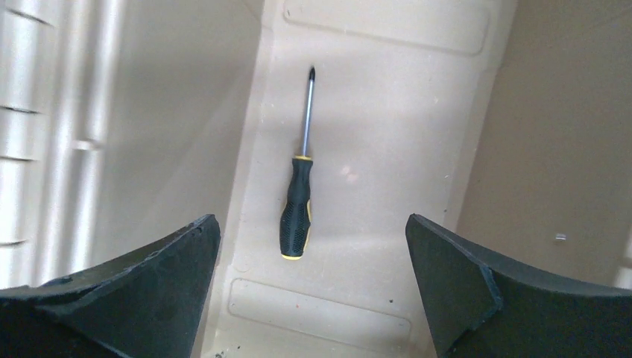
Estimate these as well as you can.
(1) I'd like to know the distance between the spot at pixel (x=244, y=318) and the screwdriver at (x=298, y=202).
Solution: It comes to 12.3cm.
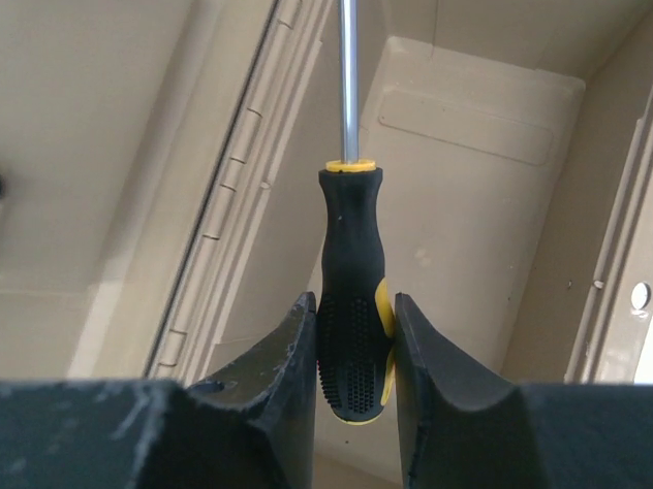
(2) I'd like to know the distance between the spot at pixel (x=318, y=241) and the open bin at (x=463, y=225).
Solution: It comes to 13.5cm.
